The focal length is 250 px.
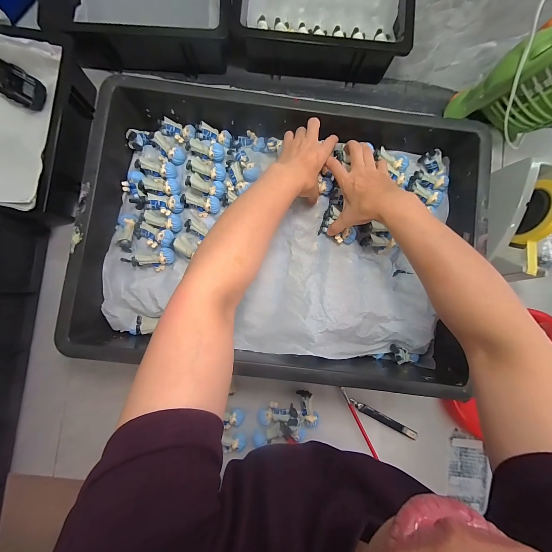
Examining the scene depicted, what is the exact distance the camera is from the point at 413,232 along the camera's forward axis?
29.6cm

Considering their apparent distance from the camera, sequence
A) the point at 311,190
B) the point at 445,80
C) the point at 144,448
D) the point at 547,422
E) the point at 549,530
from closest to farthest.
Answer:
1. the point at 144,448
2. the point at 549,530
3. the point at 547,422
4. the point at 311,190
5. the point at 445,80

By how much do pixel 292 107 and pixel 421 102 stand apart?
0.325 m

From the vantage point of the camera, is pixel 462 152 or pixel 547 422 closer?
pixel 547 422

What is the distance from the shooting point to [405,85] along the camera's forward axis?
0.514 m

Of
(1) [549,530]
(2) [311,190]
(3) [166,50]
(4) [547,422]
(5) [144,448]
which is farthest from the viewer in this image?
(3) [166,50]

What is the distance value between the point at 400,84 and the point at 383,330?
1.653ft

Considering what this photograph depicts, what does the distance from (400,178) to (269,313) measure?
0.323 m

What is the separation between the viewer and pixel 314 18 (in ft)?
1.575

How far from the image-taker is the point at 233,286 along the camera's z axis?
0.763 feet

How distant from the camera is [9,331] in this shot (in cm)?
41.6

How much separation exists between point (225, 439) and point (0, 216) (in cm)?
50.5

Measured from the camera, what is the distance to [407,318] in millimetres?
416

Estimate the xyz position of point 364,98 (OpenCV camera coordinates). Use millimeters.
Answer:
(186, -372, 518)

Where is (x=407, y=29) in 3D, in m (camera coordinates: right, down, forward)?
(0.228, -0.429, 0.429)

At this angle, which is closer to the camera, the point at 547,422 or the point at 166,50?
the point at 547,422

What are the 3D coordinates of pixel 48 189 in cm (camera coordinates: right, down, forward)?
(-36.6, -13.9, 39.7)

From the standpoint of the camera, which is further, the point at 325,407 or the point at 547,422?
the point at 325,407

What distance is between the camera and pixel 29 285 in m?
0.445

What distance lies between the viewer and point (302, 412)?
0.444m

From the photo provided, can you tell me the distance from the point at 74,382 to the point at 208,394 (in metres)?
0.467

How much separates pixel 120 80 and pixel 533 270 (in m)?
0.711

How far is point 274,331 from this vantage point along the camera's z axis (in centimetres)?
40.5
